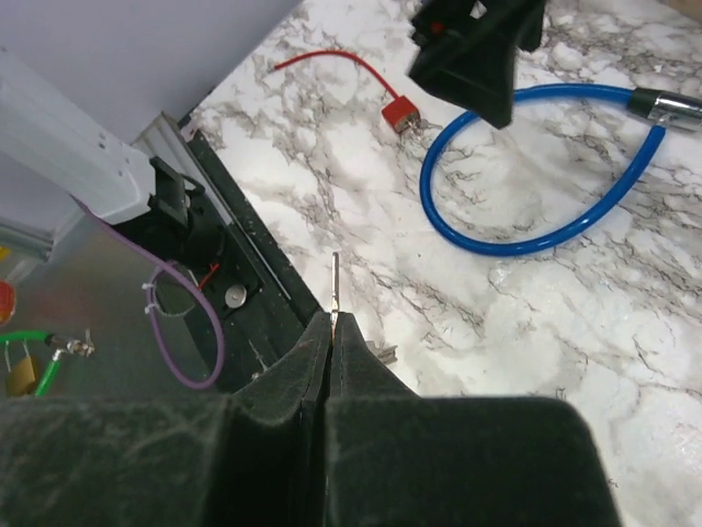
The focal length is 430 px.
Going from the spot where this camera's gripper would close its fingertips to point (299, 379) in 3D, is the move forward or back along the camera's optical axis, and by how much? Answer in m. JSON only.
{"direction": "back", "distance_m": 0.061}

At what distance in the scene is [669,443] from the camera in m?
0.31

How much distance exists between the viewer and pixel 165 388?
518mm

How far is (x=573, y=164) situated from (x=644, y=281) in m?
0.13

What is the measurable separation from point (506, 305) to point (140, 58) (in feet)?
2.00

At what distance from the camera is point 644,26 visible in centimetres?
42.0

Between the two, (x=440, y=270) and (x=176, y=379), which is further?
(x=176, y=379)

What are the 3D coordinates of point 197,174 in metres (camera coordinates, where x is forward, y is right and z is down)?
(0.622, -0.226, -0.133)

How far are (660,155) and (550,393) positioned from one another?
0.23m

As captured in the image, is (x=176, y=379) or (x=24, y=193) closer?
(x=176, y=379)

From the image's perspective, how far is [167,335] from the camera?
0.54 metres

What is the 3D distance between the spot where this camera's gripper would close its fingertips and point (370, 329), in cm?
29.3

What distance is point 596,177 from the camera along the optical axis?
0.39 meters

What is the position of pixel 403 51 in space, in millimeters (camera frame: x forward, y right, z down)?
(535, 61, -268)

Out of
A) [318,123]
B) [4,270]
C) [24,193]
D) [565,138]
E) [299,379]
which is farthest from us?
[4,270]

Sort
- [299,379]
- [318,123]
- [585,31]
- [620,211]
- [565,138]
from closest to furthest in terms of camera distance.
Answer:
[299,379] < [620,211] < [565,138] < [585,31] < [318,123]

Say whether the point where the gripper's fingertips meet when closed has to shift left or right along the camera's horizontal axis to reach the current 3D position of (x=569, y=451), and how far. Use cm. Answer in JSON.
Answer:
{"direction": "right", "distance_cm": 2.2}

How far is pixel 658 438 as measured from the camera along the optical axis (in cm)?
31.7

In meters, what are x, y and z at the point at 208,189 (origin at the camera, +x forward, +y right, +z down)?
(0.602, -0.203, -0.107)

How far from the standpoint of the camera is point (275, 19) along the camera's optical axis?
27.38 inches

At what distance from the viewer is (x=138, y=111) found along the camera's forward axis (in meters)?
0.68

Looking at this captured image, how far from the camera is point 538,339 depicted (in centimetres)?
37.1

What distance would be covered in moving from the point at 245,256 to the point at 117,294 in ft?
0.72

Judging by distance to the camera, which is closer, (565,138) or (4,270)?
(565,138)

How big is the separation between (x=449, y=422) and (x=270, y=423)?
0.68 inches

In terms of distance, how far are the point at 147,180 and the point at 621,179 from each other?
42.6cm

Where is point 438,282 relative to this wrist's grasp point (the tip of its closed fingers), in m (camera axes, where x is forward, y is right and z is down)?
(0.275, 0.089, -0.003)
